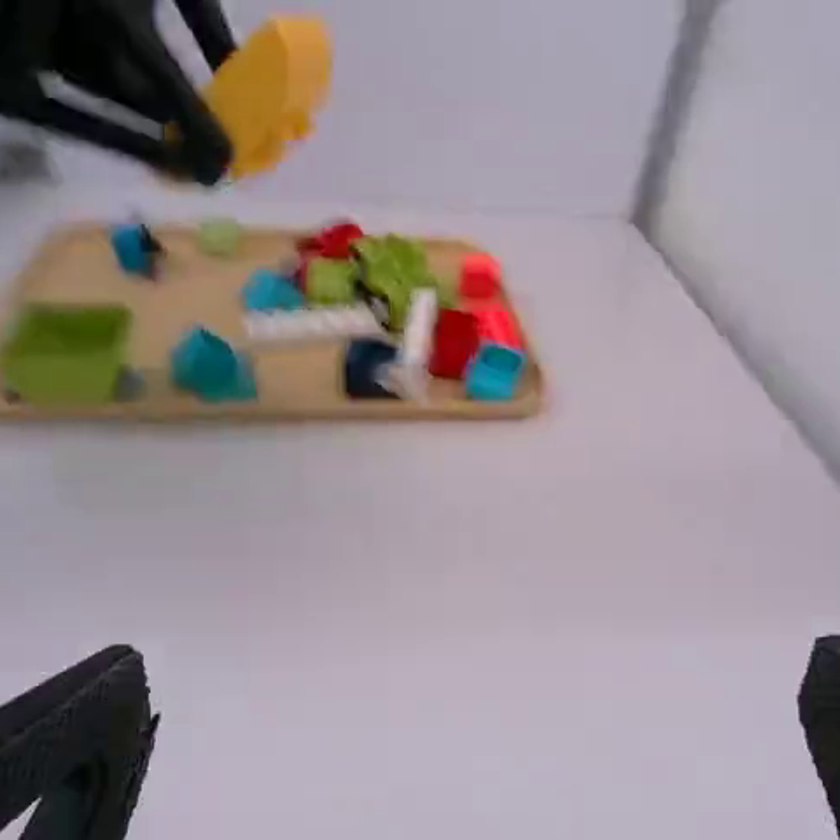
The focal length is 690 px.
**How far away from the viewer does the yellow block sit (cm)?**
20.1 centimetres

